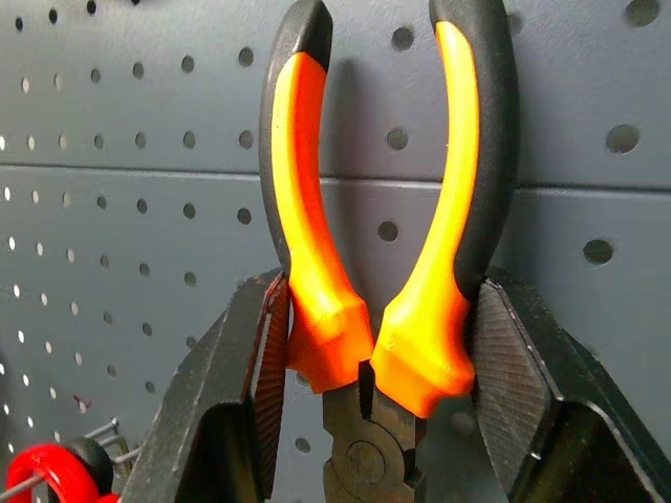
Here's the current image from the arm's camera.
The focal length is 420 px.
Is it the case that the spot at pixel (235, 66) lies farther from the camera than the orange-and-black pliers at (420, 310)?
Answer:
Yep
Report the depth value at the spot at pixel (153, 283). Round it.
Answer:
Approx. 6 inches
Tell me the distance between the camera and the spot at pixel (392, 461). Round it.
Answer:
Approx. 3 inches
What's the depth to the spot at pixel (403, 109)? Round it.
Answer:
Approx. 4 inches
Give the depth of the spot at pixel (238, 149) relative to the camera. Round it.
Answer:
Approx. 5 inches
